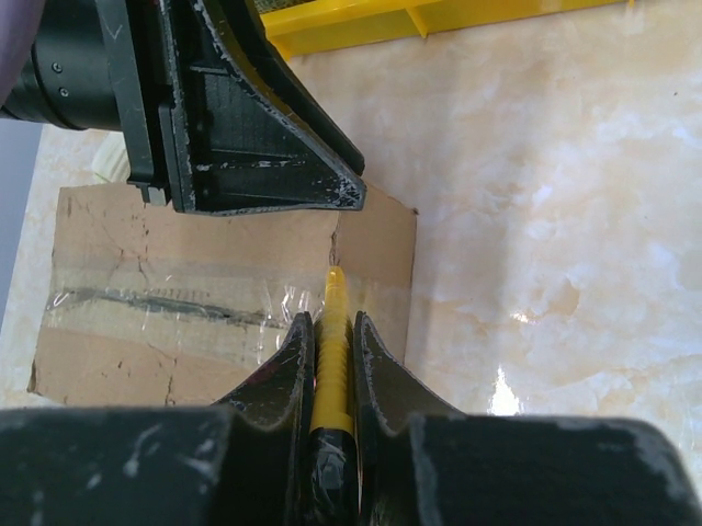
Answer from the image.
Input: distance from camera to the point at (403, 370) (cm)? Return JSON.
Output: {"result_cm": 9.7}
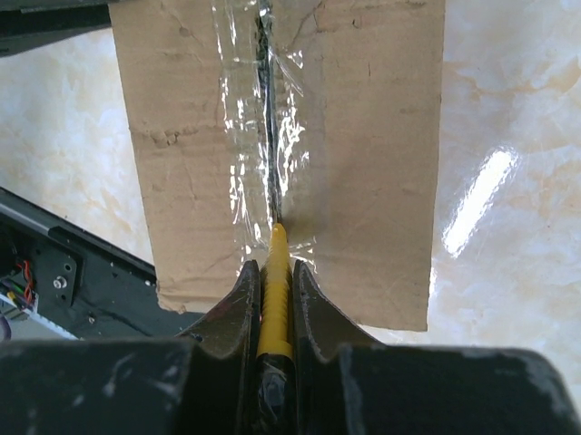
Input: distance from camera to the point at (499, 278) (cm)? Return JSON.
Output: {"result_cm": 27.3}
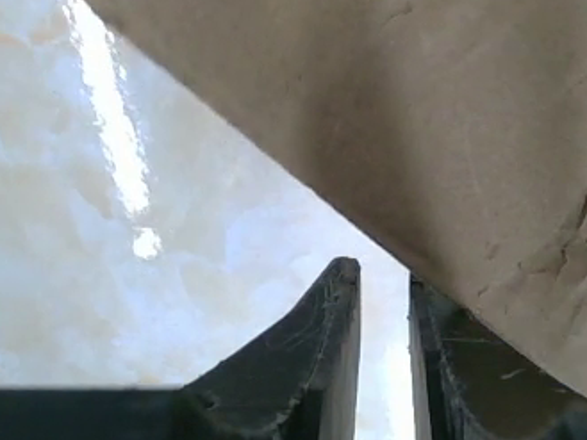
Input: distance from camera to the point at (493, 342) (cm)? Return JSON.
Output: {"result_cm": 9.4}
